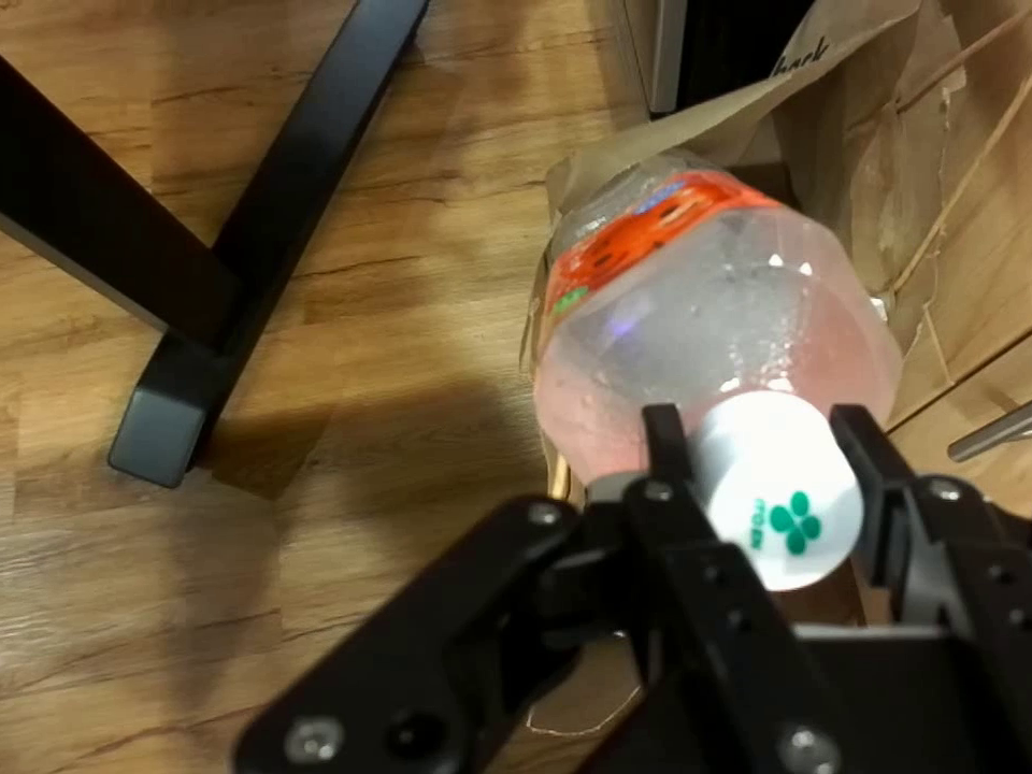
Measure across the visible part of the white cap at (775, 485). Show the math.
Physical size ≈ 3.9 cm
Endpoints: (730, 398), (823, 576)
Apparent size = √((823 − 730)² + (576 − 398)²) = 201 px
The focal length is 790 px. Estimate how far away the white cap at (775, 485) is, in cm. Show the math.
Distance = focal length × physical size ÷ apparent size = 790 × 3.9 ÷ 201 = 15.3 cm
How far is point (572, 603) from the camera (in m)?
0.12
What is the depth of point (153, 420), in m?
0.78
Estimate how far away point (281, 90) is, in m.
0.98
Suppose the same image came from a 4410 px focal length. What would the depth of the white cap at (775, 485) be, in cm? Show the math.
Distance = focal length × physical size ÷ apparent size = 4410 × 3.9 ÷ 201 = 85.6 cm
